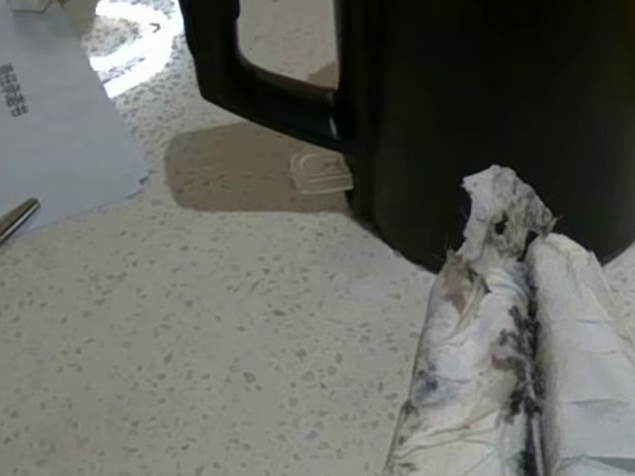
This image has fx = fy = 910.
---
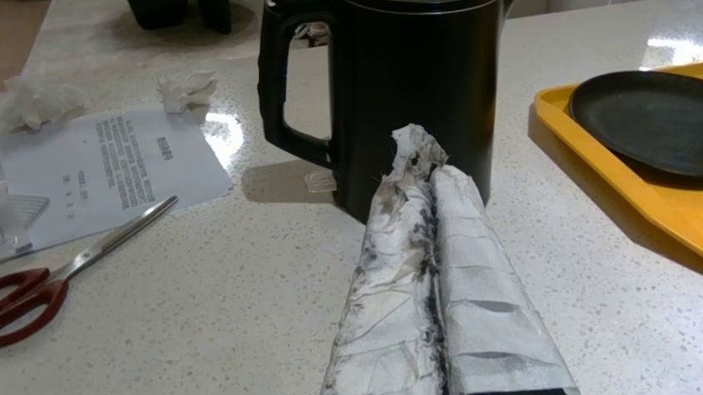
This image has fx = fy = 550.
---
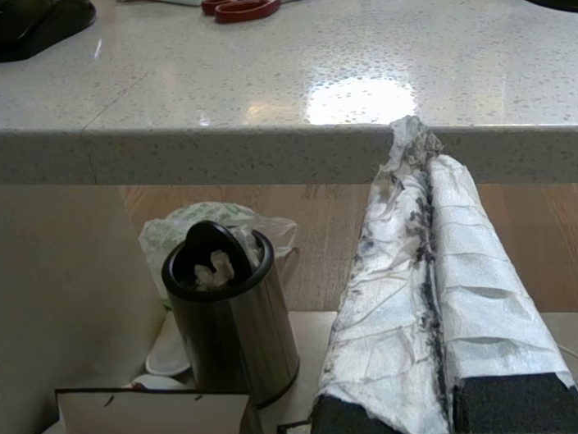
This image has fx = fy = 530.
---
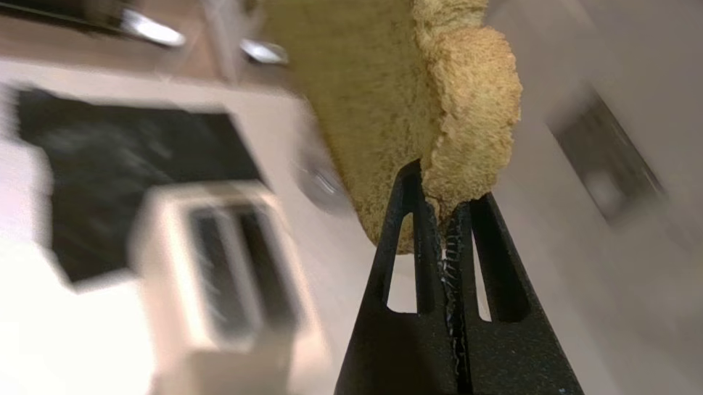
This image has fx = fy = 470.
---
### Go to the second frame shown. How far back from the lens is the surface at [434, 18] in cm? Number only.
34.9

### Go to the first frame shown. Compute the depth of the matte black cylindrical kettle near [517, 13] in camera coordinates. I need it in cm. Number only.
28.8

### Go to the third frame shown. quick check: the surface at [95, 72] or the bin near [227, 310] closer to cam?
surface at [95, 72]

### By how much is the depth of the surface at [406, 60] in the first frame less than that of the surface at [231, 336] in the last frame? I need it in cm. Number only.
9.8

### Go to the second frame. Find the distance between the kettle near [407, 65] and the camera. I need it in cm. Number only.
36.9

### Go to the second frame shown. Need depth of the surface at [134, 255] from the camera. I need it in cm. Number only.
44.2

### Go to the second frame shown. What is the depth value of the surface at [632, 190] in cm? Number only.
43.6

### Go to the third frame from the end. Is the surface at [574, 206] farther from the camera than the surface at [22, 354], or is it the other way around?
surface at [574, 206]

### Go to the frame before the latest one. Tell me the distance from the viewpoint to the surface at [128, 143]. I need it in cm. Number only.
33.5

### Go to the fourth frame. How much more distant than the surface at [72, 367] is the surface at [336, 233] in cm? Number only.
23.5

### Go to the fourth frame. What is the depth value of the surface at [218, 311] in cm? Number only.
42.2

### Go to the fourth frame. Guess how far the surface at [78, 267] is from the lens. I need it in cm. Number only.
54.2

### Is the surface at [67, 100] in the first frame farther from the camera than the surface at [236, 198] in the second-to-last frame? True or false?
false

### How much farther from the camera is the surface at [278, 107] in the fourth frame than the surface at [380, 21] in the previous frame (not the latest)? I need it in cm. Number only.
36.6

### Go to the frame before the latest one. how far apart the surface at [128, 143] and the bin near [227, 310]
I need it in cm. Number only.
68.2

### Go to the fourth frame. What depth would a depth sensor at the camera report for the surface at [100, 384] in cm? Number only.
49.6

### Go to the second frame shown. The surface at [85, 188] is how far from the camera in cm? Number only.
51.4

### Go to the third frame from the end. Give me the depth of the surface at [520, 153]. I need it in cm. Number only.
53.5

